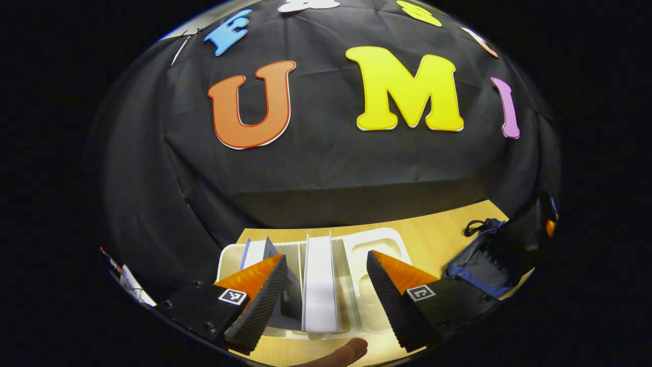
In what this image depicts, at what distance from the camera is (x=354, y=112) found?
14.68 inches

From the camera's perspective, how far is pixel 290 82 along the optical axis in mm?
337

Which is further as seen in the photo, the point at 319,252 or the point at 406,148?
the point at 406,148

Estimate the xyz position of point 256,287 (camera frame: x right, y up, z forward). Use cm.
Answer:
(-4.5, -7.6, 7.8)

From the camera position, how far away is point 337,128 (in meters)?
0.395

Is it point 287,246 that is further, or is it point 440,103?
point 440,103

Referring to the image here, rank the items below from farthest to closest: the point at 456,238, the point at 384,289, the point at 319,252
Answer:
1. the point at 456,238
2. the point at 319,252
3. the point at 384,289

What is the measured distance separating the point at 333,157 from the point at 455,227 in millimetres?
515

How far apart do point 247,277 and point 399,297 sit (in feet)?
0.339

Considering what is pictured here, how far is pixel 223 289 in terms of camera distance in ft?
0.202

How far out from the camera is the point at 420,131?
371mm

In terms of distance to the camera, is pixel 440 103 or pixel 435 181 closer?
pixel 440 103

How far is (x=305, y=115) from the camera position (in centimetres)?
38.2

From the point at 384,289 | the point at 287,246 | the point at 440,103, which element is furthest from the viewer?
the point at 440,103

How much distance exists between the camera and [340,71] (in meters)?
0.318

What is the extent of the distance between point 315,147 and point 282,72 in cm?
26.7

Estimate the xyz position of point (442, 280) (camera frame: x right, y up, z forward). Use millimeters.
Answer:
(73, -68, 63)

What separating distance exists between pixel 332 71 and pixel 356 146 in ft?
0.804

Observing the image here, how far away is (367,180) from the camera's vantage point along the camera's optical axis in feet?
1.480

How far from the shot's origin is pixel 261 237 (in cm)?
51.9

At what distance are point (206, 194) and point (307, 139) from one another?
0.484m

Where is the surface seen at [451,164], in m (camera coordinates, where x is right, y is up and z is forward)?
(0.401, 0.074, 0.393)

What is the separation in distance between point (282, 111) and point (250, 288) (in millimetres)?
429
